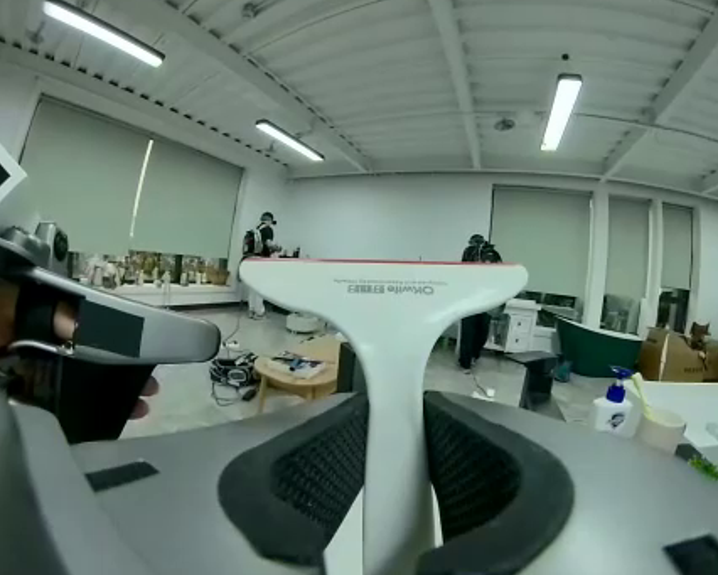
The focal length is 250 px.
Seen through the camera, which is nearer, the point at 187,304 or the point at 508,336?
the point at 508,336

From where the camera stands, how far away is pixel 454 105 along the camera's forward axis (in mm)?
2219

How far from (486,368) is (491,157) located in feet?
9.703

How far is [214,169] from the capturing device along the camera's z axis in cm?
392.8

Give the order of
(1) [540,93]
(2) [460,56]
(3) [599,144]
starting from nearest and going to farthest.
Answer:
(2) [460,56], (1) [540,93], (3) [599,144]

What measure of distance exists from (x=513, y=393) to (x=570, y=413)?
21.35 inches

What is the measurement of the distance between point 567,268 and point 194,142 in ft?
19.510

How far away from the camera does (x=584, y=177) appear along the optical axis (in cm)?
264.7

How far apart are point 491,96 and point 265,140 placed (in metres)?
3.516

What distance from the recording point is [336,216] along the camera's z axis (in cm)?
464.2

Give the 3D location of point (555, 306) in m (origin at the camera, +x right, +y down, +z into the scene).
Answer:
(2.809, 0.317, 3.031)

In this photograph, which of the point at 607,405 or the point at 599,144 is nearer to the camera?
the point at 607,405

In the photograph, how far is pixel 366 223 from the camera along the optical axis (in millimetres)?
4365

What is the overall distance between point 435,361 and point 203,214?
166.67 inches

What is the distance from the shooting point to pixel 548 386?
12.92 inches

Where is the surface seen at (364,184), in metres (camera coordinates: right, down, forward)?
(0.075, -1.847, 4.379)

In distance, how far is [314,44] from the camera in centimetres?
166.4

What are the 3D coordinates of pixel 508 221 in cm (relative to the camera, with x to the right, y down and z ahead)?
(222.4, -98.0, 333.1)

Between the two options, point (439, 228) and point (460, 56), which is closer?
point (460, 56)

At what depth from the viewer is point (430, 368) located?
2.653m

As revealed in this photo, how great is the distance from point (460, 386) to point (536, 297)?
6.747 feet

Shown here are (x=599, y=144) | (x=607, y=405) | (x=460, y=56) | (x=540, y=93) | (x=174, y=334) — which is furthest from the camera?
(x=599, y=144)

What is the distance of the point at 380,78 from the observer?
2027 millimetres
